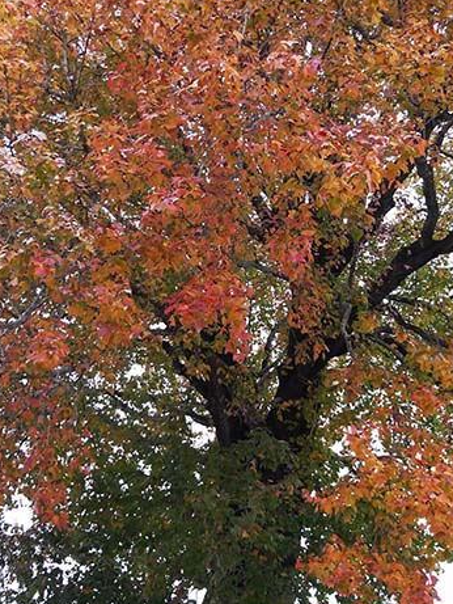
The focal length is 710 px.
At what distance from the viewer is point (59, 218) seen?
5.96m

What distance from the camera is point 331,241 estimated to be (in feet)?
28.7

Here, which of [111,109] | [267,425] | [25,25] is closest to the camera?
[25,25]

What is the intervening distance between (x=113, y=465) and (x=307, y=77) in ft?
19.5

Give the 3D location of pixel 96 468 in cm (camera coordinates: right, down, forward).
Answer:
(-170, 215, 964)

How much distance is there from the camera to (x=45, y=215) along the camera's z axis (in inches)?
242

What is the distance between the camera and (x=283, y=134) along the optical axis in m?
6.05

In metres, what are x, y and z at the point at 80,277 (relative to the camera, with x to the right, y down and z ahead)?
(-1.27, -0.22, 6.22)

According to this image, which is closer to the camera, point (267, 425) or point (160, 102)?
point (160, 102)

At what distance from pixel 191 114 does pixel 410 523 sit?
14.0ft

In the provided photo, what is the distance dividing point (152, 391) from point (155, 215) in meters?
5.07

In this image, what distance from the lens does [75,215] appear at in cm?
670

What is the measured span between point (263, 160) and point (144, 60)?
169cm

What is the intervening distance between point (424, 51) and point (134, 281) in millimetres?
3876

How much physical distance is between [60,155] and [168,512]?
4.43 meters

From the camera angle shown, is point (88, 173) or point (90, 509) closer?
point (88, 173)

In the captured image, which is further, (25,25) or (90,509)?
(90,509)

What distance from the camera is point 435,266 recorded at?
10.9m

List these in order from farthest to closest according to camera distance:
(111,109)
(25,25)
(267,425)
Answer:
(267,425), (111,109), (25,25)

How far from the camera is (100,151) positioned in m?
6.34

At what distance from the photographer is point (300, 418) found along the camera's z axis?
949 centimetres

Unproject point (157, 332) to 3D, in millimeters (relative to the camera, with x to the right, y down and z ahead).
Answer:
(-837, 355, 8785)

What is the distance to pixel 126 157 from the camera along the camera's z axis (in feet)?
20.5
